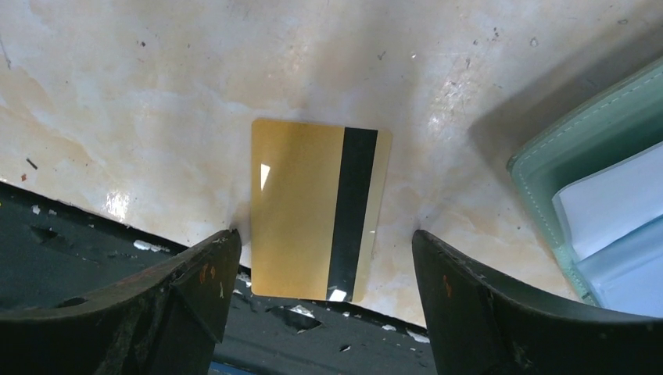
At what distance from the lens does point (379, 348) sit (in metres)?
0.179

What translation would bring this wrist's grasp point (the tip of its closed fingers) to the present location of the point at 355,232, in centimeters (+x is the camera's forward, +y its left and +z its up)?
(0.0, -1.4, 0.2)

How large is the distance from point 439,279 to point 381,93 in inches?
2.68

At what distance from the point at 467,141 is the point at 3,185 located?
0.192m

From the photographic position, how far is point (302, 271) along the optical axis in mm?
158

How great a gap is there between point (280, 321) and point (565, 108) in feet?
0.513

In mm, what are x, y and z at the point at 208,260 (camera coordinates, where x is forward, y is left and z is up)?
(110, 40, -23)

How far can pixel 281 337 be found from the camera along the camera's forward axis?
17.5 centimetres

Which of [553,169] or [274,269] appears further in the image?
[274,269]

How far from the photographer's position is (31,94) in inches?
4.87

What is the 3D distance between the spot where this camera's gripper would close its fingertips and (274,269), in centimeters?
2.9

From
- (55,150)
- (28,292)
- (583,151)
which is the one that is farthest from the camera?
(28,292)

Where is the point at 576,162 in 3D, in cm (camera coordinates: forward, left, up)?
(11.2, -8.2, 0.9)

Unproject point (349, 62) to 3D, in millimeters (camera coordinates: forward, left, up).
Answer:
(119, -6, 45)

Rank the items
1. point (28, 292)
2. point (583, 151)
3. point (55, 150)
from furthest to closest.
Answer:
point (28, 292) → point (55, 150) → point (583, 151)

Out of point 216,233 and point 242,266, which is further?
point 242,266

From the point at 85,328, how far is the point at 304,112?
3.67 inches

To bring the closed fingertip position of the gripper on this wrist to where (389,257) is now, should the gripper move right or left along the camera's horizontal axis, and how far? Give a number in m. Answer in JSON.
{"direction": "right", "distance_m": 0.031}

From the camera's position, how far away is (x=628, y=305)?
0.150 meters

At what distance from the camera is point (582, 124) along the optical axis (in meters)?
0.106

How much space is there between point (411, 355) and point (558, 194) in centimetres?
11.7

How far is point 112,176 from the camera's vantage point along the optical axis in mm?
138

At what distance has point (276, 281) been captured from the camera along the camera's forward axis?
159 mm

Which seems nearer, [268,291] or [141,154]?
[141,154]

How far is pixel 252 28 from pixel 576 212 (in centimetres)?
13.0

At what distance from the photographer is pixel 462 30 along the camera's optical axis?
0.114 metres

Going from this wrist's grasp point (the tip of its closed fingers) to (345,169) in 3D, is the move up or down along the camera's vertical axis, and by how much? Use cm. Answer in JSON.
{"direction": "up", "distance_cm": 2.9}
